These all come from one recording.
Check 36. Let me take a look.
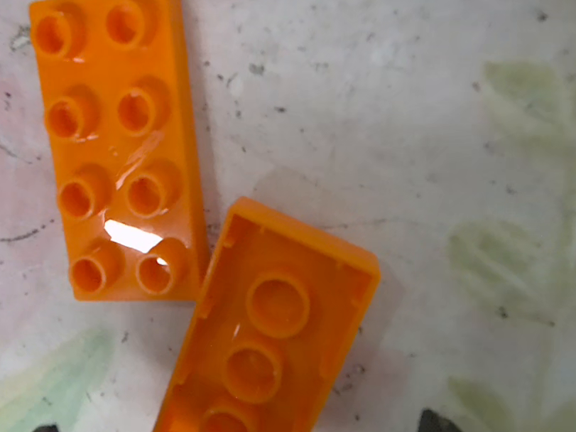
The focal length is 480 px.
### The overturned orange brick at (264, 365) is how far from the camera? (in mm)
106 mm

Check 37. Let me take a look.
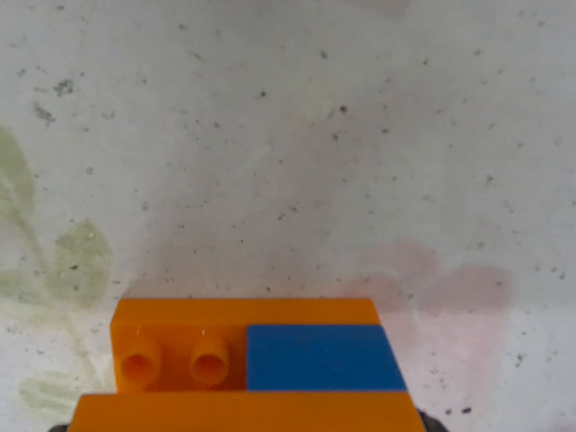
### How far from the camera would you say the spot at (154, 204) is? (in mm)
109 mm

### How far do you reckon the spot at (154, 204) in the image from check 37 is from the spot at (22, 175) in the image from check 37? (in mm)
31 mm

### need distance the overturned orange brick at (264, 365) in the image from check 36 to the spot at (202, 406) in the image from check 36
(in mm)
18 mm

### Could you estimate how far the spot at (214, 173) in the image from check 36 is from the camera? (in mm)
108 mm

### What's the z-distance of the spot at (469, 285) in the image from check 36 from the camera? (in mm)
107 mm

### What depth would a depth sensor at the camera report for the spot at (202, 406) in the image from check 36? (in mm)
111 mm

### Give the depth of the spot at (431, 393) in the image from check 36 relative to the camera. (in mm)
115 mm

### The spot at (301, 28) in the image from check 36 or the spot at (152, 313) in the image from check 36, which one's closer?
The spot at (301, 28) in the image from check 36

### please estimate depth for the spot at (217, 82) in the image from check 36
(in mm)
103 mm

